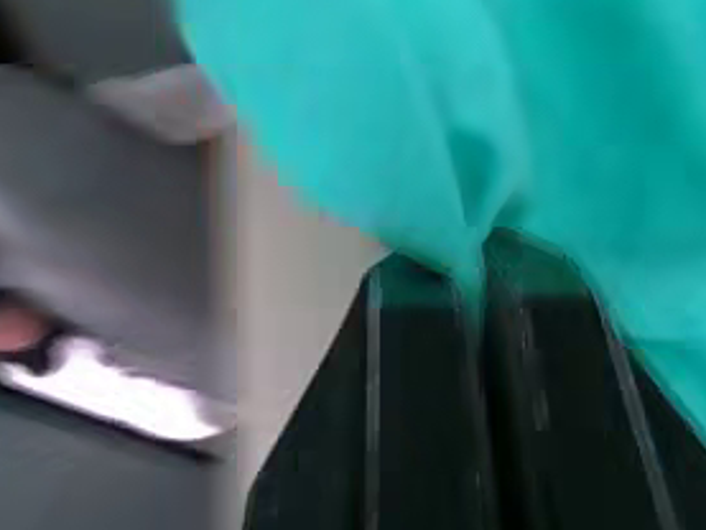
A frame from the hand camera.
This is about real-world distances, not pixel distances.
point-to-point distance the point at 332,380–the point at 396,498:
1 cm
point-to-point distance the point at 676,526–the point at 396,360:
2 cm
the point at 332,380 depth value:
7 cm
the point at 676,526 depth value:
6 cm
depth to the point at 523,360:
7 cm
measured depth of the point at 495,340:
8 cm
